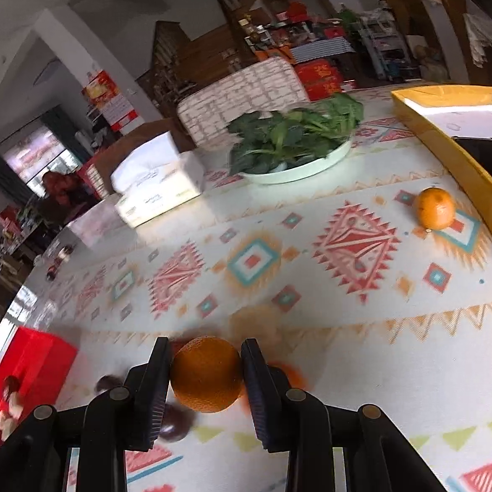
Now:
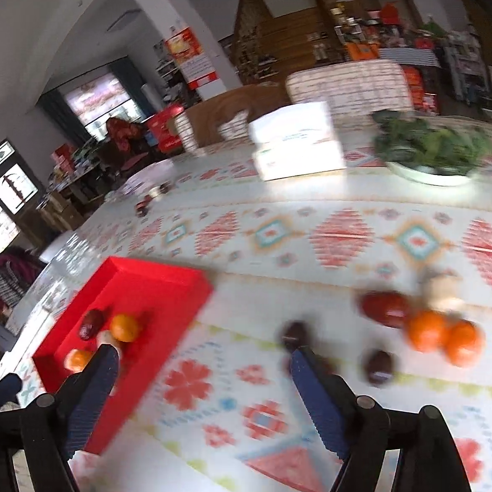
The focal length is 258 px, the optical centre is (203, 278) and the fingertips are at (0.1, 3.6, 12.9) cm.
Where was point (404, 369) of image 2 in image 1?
[207, 421]
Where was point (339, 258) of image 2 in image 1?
[165, 301]
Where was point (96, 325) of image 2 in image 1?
[11, 389]
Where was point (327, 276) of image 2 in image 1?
[151, 324]
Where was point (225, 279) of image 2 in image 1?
[85, 338]
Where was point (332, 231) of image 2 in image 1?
[169, 271]
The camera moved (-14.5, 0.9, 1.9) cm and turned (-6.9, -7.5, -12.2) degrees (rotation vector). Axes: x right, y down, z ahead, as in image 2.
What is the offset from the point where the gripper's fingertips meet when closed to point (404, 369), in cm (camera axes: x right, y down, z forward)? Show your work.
Match in image 1: (207, 421)
Lens distortion: too large to triangulate
Depth by eye: about 13.9 cm
Right of the camera: about 14.9 cm
Down from the camera: about 6.8 cm
Offset = (right, down, depth) - fingertips = (14.9, 6.8, 13.9) - (0.1, 3.6, 12.9) = (14.8, 3.2, 1.0) cm
Between the fingers? no
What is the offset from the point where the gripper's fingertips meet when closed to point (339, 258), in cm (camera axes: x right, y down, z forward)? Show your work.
Match in image 1: (165, 301)
Lens distortion: too large to triangulate
Depth by eye: about 23.9 cm
Right of the camera: about 14.0 cm
Down from the camera: about -2.0 cm
Offset = (right, down, depth) - fingertips = (14.0, -2.0, 23.9) - (0.1, 3.6, 12.9) = (13.9, -5.6, 11.0) cm
Between the fingers? no
